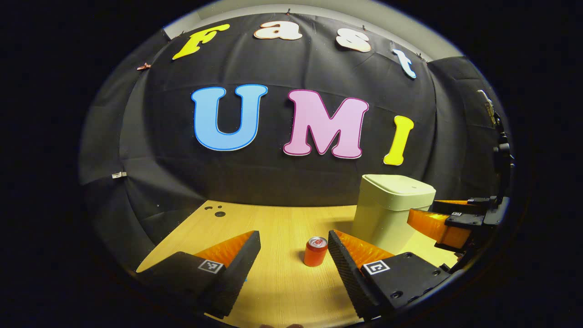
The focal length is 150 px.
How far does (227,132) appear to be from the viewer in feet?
1.775

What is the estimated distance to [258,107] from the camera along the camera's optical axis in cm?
52.8

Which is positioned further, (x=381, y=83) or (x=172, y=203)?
(x=172, y=203)

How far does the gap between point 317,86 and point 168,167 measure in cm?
82.7

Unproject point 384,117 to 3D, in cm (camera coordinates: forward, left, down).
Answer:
(52.9, -41.9, -25.7)

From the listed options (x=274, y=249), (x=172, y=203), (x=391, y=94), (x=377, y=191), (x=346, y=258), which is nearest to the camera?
(x=346, y=258)

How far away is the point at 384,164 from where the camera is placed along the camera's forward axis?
594 millimetres

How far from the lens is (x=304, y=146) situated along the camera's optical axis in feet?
1.952

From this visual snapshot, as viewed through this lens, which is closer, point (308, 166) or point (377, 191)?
point (377, 191)

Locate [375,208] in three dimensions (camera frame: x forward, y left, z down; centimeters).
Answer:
(31.1, -21.1, 11.7)

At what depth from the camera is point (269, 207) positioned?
27.46 inches

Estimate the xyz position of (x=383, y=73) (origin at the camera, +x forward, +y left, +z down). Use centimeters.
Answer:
(43.4, -42.6, -49.5)

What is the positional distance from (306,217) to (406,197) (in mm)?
473

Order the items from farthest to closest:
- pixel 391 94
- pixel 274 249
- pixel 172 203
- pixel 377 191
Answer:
pixel 172 203 → pixel 391 94 → pixel 274 249 → pixel 377 191

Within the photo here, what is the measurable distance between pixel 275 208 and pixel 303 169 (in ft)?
0.874

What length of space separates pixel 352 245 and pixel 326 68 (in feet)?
2.204

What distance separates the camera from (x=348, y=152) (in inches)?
23.37

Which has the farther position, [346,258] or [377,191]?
[377,191]

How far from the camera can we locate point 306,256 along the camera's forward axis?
13.11 inches

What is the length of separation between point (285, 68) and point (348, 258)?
2.210 feet

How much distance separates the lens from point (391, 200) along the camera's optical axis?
25.7cm

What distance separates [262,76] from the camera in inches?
18.95

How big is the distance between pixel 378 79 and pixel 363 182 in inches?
21.09
